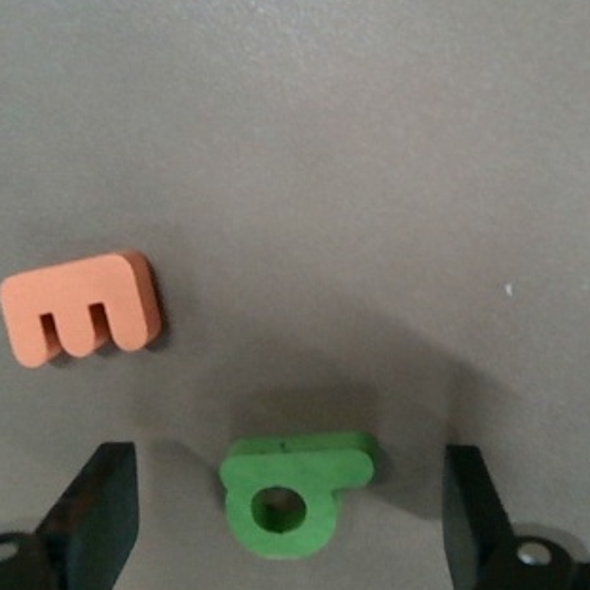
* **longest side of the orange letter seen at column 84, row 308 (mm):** 34
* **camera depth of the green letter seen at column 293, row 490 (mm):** 153
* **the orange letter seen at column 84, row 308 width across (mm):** 20
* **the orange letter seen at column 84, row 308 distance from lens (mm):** 154
